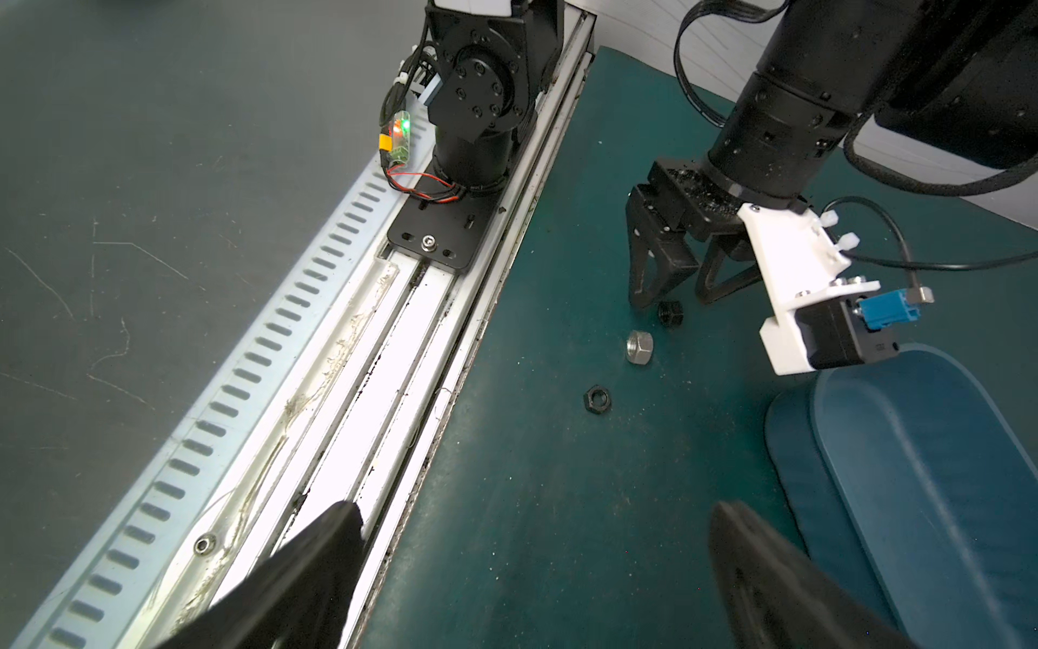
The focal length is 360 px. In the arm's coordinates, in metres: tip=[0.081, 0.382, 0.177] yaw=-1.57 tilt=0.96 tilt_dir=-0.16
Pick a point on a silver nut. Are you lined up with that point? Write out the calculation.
Silver nut: at (639, 347)
Where the gripper would land if lowered straight down: (474, 521)
Error right in the image ≈ 0.126 m
Error up in the image ≈ 0.121 m
Image right, in the arm's axes = (cos(yaw), sin(yaw)) = (cos(-1.57), sin(-1.57)) = (0.001, -1.000)
Image up, in the arm's axes = (-sin(yaw), cos(yaw)) = (1.000, 0.001)
Move = error right × image right + error up × image up = 0.126 × (0.001, -1.000) + 0.121 × (1.000, 0.001) = (0.121, -0.126) m
Goal = tip + move = (0.081, 0.382) + (0.121, -0.126) = (0.202, 0.256) m
Length of the move = √(0.121² + (-0.126)²) = 0.175 m
Lined up (within 0.02 m)? 0.175 ≥ 0.02, so no
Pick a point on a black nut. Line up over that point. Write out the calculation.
Black nut: at (670, 311)
Where the gripper would land if lowered straight down: (474, 521)
Error right in the image ≈ 0.165 m
Error up in the image ≈ 0.160 m
Image right, in the arm's axes = (cos(yaw), sin(yaw)) = (cos(-1.57), sin(-1.57)) = (0.001, -1.000)
Image up, in the arm's axes = (-sin(yaw), cos(yaw)) = (1.000, 0.001)
Move = error right × image right + error up × image up = 0.165 × (0.001, -1.000) + 0.160 × (1.000, 0.001) = (0.160, -0.165) m
Goal = tip + move = (0.081, 0.382) + (0.160, -0.165) = (0.241, 0.217) m
Length of the move = √(0.160² + (-0.165)²) = 0.230 m
Lined up before moving (within 0.02 m)? 0.230 ≥ 0.02, so no
